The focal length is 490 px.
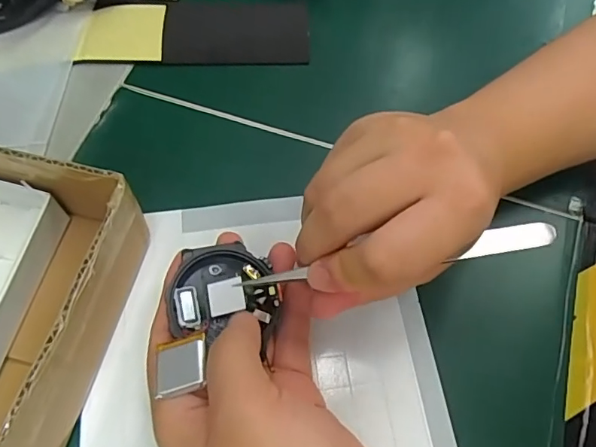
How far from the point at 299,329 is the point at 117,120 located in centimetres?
17.2

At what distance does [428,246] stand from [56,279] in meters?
0.183

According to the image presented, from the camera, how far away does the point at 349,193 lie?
0.601 feet

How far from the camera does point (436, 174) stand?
0.179 metres

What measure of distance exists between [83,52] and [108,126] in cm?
5.9

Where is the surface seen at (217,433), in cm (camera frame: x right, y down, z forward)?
(-2.7, 6.9, 16.3)

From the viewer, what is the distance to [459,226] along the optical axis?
176 mm

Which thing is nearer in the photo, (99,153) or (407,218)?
(407,218)

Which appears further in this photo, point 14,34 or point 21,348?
point 14,34

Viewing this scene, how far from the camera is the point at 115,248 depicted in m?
0.217

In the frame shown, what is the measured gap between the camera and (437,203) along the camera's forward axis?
0.578 feet

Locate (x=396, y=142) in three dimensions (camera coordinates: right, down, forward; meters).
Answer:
(0.038, -0.031, 0.188)

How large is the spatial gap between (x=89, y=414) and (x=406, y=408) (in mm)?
146

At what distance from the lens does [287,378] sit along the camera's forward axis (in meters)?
0.218

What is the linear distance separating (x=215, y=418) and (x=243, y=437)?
0.042 ft

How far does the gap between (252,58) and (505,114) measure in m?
0.163

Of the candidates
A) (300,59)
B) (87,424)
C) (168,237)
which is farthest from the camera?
(300,59)

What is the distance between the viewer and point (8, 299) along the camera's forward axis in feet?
0.768

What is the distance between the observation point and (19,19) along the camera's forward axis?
0.335 m

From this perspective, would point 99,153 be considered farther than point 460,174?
Yes

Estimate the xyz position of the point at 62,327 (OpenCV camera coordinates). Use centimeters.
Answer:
(-9.0, 4.0, 18.9)

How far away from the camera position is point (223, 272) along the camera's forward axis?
0.227 metres

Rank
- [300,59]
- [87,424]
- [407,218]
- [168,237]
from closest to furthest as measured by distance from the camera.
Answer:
[407,218]
[87,424]
[168,237]
[300,59]
